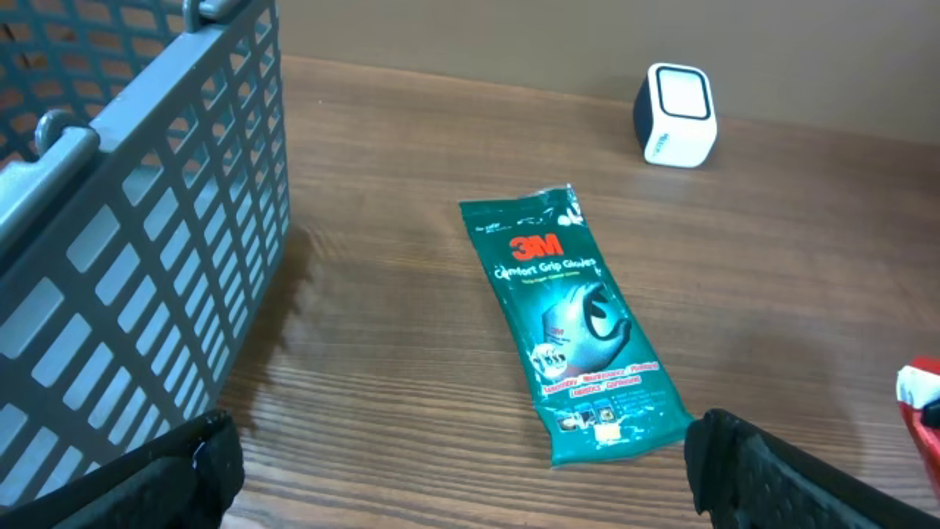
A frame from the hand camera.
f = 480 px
The lateral offset of the teal pack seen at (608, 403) from the gripper fingertips is 113 millimetres right.
The gripper's remaining advance to be level with the teal pack is 232 millimetres.
